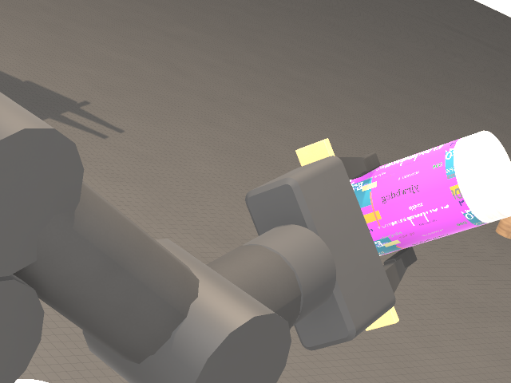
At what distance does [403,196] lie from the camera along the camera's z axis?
76.7cm

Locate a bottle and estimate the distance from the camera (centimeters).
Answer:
[436,192], 75.5 centimeters

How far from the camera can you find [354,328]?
68.6 centimetres

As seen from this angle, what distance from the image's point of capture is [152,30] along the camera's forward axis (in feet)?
6.819

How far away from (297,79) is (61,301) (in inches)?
63.42

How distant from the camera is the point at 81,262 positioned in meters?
0.524

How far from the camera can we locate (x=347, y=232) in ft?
2.330

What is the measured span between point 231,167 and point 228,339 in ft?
3.146

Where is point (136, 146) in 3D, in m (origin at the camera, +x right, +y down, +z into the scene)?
(-0.140, -0.053, 1.452)

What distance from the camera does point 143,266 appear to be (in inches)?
21.43

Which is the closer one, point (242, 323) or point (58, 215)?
point (58, 215)

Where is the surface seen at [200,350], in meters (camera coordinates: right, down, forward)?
(-0.025, 0.071, 0.548)

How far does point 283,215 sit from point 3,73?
0.930 meters

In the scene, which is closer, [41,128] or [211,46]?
[41,128]

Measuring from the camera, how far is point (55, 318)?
3.166 ft

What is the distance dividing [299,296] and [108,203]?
135mm

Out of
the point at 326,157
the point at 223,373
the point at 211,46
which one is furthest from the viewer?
the point at 211,46

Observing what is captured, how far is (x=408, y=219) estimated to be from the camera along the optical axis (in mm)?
769
